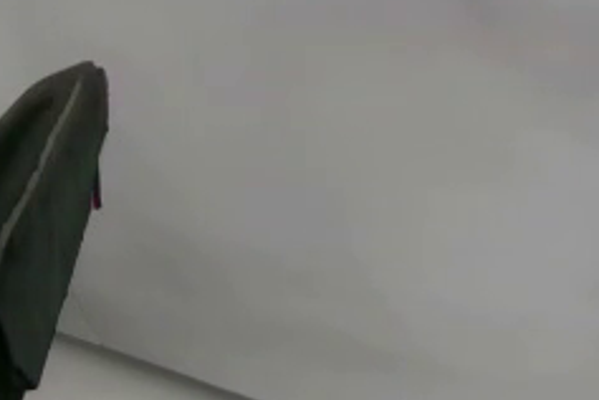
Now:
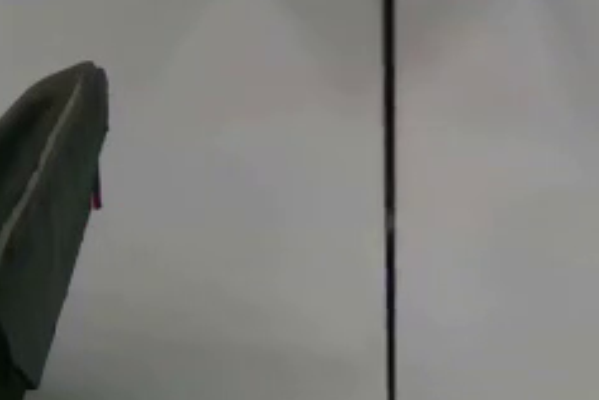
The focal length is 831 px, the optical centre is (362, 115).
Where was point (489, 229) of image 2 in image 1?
out of view
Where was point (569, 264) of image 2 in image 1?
out of view
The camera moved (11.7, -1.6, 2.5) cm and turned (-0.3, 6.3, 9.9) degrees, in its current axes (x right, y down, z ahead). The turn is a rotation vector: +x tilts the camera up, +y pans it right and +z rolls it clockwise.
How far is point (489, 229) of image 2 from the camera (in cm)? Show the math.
Same point in image 1: out of view, so can't triangulate
Depth ≈ 31.2 cm
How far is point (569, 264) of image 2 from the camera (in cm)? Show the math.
Same point in image 1: out of view, so can't triangulate
Depth ≈ 32.2 cm
